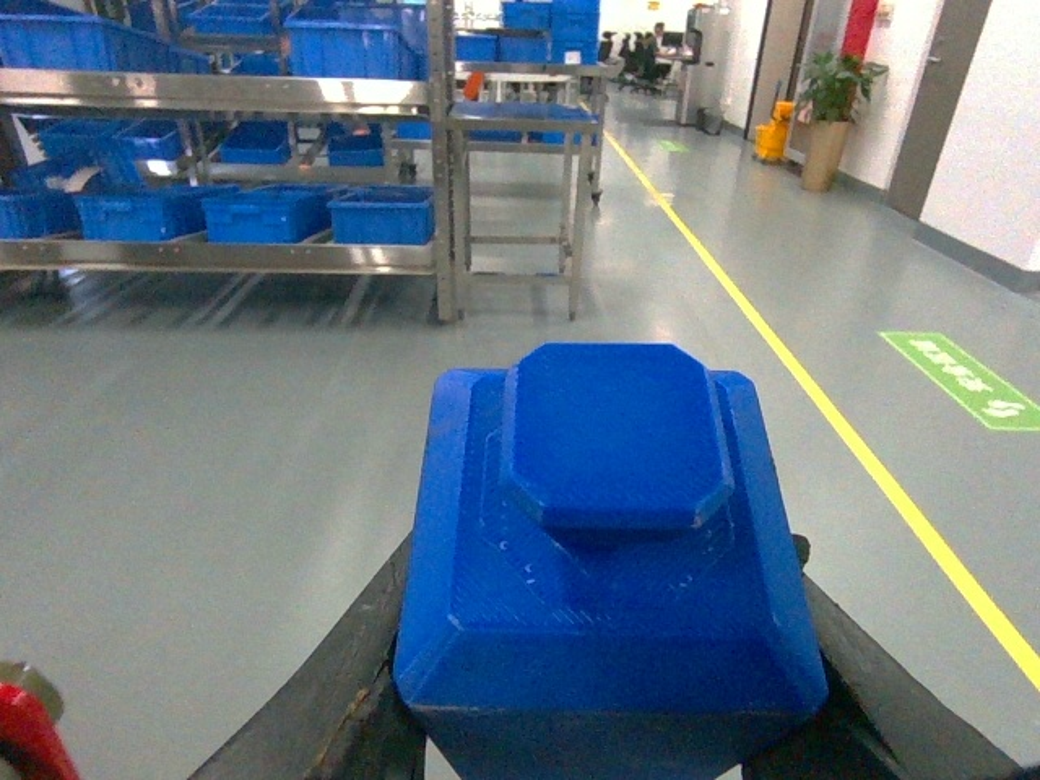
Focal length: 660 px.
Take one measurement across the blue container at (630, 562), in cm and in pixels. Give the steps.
Physical size: about 4.1 cm
Edges: (411, 562), (797, 562)
Size in the image = 797 - 411 = 386 px
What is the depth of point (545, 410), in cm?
6.8
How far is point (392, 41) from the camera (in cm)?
200.5
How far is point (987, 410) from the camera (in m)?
2.16
